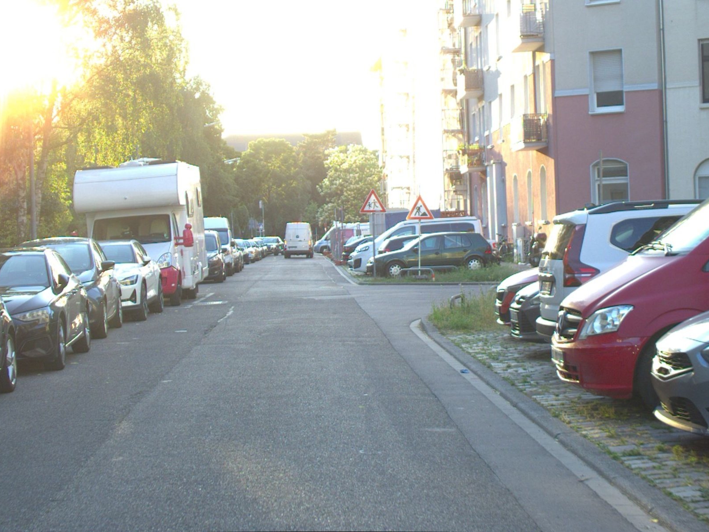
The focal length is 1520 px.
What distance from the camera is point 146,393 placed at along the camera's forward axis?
45.3ft

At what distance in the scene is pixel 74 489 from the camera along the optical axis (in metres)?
8.81

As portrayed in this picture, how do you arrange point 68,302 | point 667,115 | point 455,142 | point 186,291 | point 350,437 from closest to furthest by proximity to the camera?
point 350,437 → point 68,302 → point 186,291 → point 667,115 → point 455,142

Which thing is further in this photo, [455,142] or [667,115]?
[455,142]

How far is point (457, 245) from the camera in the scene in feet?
158

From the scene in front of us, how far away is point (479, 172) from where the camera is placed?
76944 mm

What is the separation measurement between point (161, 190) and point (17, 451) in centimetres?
2252

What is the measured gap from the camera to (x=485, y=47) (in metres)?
75.1

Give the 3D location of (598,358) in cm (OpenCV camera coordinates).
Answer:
(185, 69, 1152)

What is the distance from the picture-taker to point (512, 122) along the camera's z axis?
215ft

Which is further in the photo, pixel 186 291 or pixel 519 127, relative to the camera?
pixel 519 127

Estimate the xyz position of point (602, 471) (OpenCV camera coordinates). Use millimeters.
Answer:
(1561, 1286, 9591)

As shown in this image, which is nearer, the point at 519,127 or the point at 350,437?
the point at 350,437

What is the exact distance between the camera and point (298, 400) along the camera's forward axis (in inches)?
518

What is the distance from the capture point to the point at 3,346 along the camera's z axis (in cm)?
1378

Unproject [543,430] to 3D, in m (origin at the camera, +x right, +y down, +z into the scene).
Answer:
(1.42, 1.23, 11.43)

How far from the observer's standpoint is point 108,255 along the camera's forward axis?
2328 centimetres

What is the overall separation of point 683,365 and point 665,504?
1.72 metres

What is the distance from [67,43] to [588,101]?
17126mm

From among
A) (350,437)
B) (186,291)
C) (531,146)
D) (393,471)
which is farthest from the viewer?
(531,146)

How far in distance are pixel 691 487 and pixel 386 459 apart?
2164mm

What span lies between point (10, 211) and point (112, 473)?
52532mm

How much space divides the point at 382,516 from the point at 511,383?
6597 millimetres
